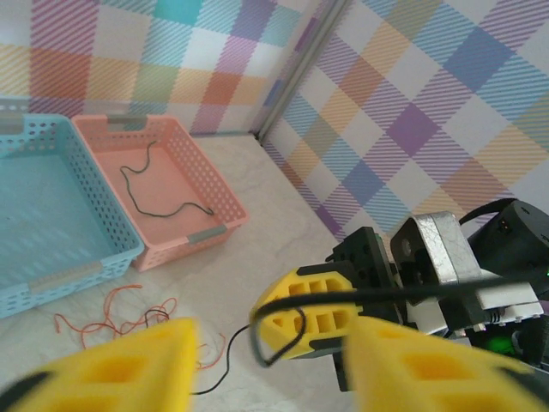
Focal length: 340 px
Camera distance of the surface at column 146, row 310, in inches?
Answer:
19.7 in.
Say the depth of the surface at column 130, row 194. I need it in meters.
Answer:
0.573 m.
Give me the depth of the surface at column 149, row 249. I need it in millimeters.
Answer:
476 mm.
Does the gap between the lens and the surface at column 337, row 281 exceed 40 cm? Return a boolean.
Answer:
False
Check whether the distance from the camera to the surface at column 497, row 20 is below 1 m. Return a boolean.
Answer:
True
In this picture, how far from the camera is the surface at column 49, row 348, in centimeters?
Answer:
40.9 cm.
